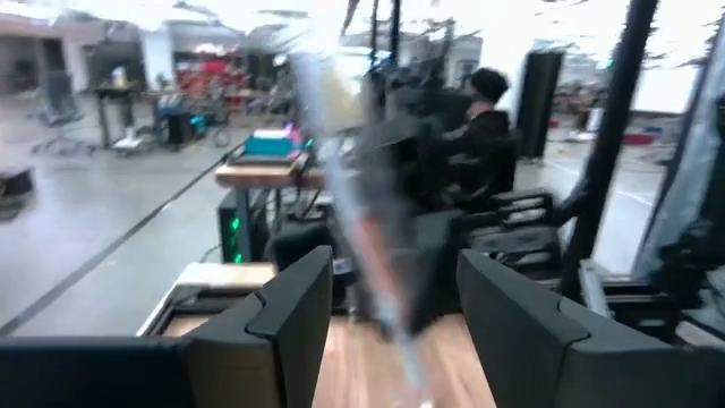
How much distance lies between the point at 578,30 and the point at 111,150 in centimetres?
672.1

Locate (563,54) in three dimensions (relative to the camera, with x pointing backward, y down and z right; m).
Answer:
(-5.016, -2.098, 2.744)

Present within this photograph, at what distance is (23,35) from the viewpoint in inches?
177.21

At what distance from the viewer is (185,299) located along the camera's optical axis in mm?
650

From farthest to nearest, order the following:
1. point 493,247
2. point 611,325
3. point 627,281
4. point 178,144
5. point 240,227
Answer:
1. point 178,144
2. point 240,227
3. point 627,281
4. point 493,247
5. point 611,325

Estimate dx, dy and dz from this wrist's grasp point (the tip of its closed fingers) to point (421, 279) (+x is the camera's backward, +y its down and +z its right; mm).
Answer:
(-71, 16, 18)

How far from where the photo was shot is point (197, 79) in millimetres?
5269

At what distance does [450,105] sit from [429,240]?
13.0cm

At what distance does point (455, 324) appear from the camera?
2.137ft

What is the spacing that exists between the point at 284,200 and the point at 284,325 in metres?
2.75

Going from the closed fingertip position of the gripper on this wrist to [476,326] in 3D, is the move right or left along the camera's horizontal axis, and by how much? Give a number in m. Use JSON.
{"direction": "right", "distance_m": 0.018}

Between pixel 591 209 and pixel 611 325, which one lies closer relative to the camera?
pixel 611 325

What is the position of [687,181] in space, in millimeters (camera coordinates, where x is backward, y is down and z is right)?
(-2056, -143, 1828)

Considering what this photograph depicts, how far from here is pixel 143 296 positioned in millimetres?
2171

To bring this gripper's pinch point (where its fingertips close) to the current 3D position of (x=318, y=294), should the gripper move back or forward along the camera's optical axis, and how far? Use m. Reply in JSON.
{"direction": "back", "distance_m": 0.025}

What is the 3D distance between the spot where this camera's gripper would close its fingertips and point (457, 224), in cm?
11.4

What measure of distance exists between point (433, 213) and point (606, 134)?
1.696 feet

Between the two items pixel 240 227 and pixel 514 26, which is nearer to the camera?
pixel 240 227

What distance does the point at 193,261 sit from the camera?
8.527 feet

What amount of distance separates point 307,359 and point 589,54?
6152 millimetres

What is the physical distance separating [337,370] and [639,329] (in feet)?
1.99

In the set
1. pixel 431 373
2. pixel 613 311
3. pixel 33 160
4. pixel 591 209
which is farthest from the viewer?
pixel 33 160

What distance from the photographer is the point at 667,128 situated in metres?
4.51

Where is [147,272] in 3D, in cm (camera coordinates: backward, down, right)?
(-242.4, 43.6, -144.4)

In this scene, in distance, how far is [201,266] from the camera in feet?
2.61

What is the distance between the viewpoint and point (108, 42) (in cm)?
489.1

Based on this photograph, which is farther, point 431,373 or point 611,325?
point 431,373
